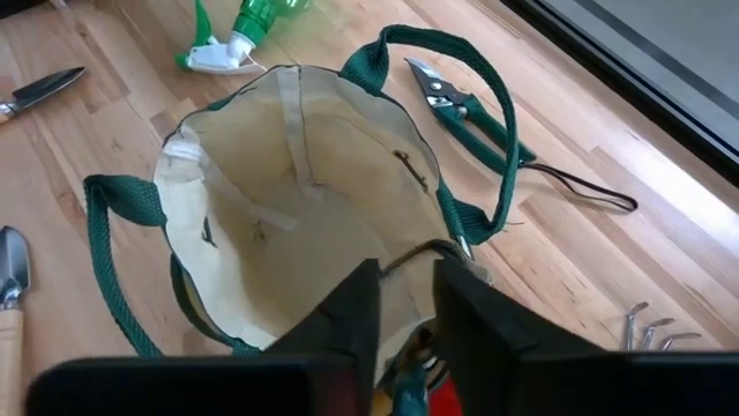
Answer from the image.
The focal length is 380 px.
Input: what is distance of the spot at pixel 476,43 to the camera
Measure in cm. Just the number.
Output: 42.3
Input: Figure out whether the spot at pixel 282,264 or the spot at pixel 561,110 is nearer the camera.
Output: spot at pixel 282,264
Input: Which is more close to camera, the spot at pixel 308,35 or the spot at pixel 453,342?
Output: spot at pixel 453,342
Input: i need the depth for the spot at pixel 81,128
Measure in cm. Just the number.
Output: 36.6
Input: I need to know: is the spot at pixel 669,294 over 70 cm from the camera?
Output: no
